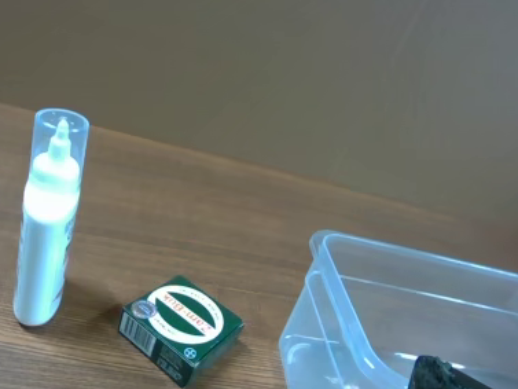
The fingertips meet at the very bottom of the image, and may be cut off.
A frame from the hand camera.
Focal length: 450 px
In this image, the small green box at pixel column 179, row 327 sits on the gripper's left.
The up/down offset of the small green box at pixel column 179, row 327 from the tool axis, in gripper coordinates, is 0.122 m down.
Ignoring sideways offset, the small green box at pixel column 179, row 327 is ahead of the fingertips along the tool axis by 0.165 m.
